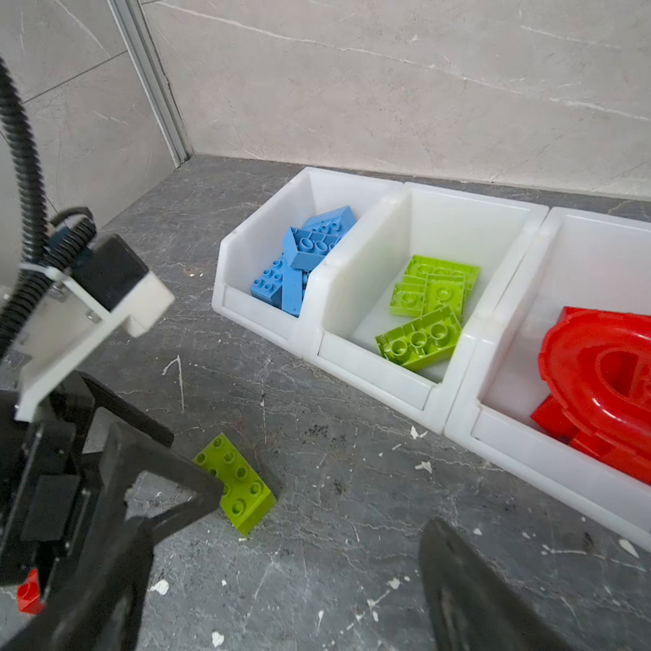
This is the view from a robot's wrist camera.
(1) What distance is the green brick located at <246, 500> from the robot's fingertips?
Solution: 6.7 inches.
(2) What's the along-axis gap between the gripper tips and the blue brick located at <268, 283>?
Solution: 11.8 inches.
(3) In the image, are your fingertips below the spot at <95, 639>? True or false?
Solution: False.
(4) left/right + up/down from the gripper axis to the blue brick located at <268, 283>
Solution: Left: 0.6 inches and down: 1.9 inches.
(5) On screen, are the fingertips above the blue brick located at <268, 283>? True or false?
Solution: False.
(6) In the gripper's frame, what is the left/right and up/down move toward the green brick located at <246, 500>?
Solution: Left: 1.0 inches and down: 5.0 inches.
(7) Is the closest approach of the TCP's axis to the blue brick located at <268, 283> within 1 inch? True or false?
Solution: False.
